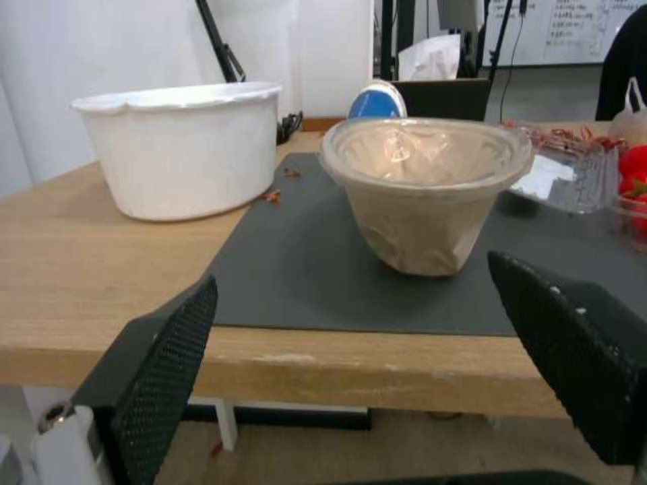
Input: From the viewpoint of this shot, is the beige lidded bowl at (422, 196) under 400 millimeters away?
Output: Yes
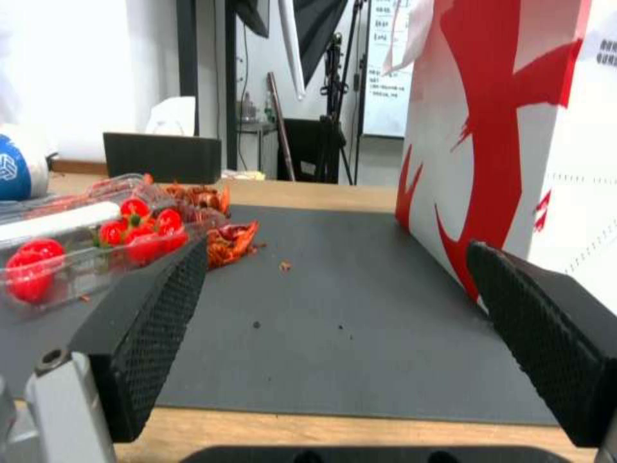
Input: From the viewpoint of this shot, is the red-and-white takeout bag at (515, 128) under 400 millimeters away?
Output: Yes
